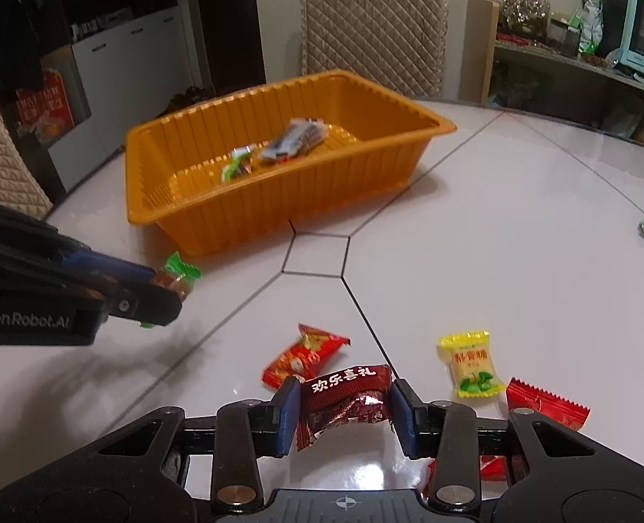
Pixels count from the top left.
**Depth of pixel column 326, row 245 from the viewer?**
roughly 29.3cm

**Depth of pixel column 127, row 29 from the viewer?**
roughly 189.2cm

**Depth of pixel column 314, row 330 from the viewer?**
roughly 21.4cm

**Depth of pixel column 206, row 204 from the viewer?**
roughly 24.7cm

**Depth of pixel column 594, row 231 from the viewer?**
roughly 28.7cm

